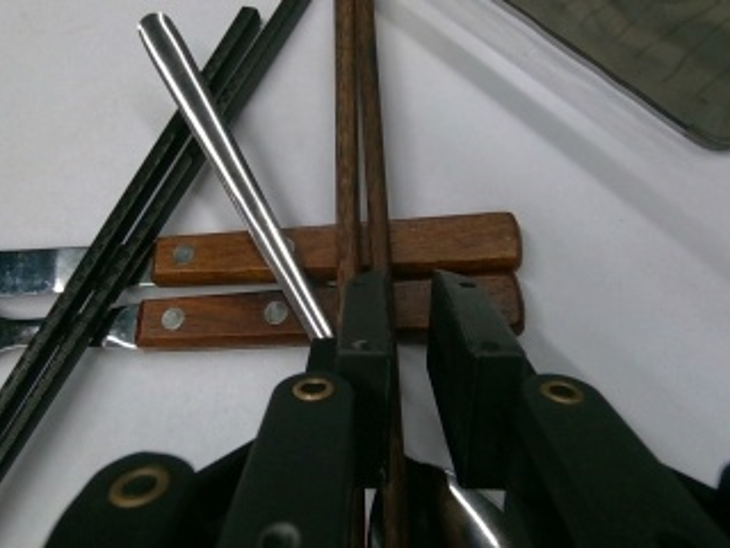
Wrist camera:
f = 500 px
1. Quick one: depth of the point at (229, 266) in m? A rough figure will do. Digits only.
0.13
2. Quick one: depth of the point at (578, 90) in m? A rough figure will do. Digits only.
0.15
3. Quick one: depth of the point at (582, 457) in m? A rough figure will do. Digits only.
0.06
4. Quick one: depth of the point at (229, 87) in m? A rough figure will do. Digits only.
0.15
5. Quick one: depth of the point at (423, 377) in m? A rough figure will do. Digits only.
0.11
6. Quick one: depth of the point at (101, 110) in m? A rough figure will do. Digits only.
0.16
7. Looking at this photo, what's the depth of the point at (30, 58) in m? A rough figure will do. Digits only.
0.17
8. What's the distance between the point at (423, 377) and the point at (582, 457) in m? A rough figure will do. Digits only.
0.06
